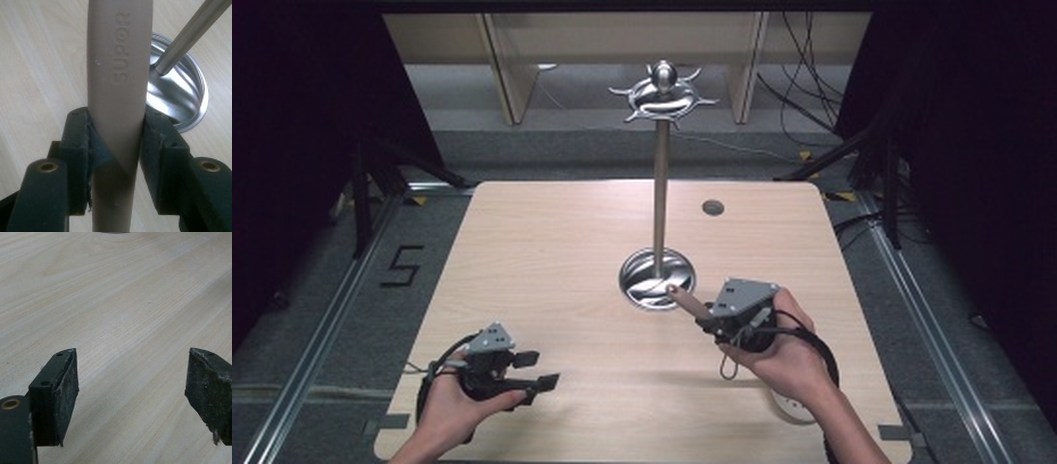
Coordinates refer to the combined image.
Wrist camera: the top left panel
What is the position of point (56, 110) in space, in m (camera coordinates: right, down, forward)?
(-0.060, -0.005, 0.244)

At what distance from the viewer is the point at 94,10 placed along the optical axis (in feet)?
0.244

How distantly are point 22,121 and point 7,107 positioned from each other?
2.0 centimetres

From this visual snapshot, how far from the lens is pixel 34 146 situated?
8.73 inches

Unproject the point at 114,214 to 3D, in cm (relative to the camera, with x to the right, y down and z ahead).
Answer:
(-0.1, 3.9, 10.0)

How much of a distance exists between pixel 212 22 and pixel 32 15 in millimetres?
198

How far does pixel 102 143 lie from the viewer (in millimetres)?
89

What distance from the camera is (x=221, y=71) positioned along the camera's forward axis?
0.353 metres

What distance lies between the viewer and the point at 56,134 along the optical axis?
0.765 feet

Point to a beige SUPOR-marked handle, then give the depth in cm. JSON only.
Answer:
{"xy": [118, 71], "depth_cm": 8.0}

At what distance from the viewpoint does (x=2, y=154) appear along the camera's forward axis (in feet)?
0.686

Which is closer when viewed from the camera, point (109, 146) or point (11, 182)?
point (109, 146)

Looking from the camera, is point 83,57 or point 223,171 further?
point 83,57

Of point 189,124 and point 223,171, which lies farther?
point 189,124

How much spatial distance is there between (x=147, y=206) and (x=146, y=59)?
0.611 feet

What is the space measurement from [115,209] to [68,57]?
21.1cm

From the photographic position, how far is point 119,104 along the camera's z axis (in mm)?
84

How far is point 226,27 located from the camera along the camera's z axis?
40.1 cm
